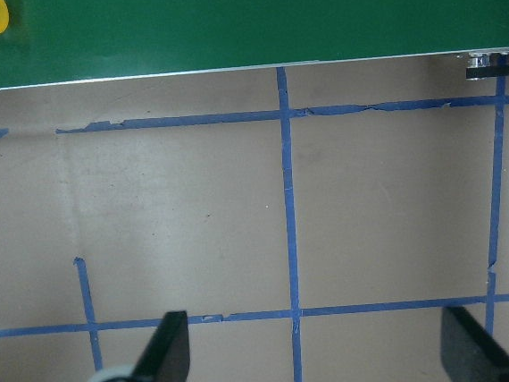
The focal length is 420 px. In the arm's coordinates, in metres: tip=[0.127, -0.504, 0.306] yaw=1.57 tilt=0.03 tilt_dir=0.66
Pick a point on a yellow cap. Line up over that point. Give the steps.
Yellow cap: pixel (0, 8)
Where the gripper would land: (287, 181)
Gap right in the picture ≈ -0.244 m
Gap up in the picture ≈ 0.173 m
Picture right, in the arm's axes = (cos(yaw), sin(yaw)) = (cos(1.57), sin(1.57)) = (0.001, 1.000)
Picture up, in the arm's axes = (-sin(yaw), cos(yaw)) = (-1.000, 0.001)
Move = gap right * picture right + gap up * picture up = -0.244 * (0.001, 1.000) + 0.173 * (-1.000, 0.001) = (-0.173, -0.244) m
New position = tip + move = (0.127, -0.504) + (-0.173, -0.244) = (-0.046, -0.748) m
Distance to move = sqrt((-0.173)^2 + (-0.244)^2) = 0.299 m
Lined up before moving (within 0.02 m)? 0.299 >= 0.02, so no
